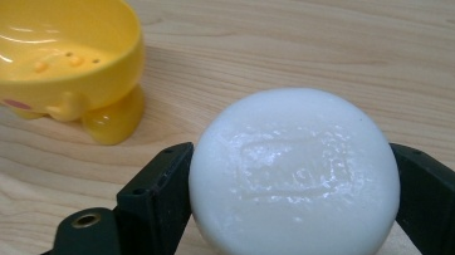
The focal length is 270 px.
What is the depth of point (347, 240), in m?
0.069
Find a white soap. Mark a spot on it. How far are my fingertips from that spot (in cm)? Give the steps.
Where the fingertips would meet: pixel (287, 166), depth ≈ 11.2 cm
White soap: pixel (294, 181), depth ≈ 7.4 cm
Forward = object depth − fingertip depth = 7.4 − 11.2 = -3.8 cm
Right of the fingertips ≈ -0.1 cm
Down from the fingertips ≈ 0.2 cm
Straight-line distance = √(forward² + right² + down²) = √((-3.8)² + (-0.1)² + 0.2²) = 3.8 cm
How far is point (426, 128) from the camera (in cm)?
16.0
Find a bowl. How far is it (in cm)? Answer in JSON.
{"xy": [73, 48], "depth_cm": 17.0}
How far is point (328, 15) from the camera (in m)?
0.220
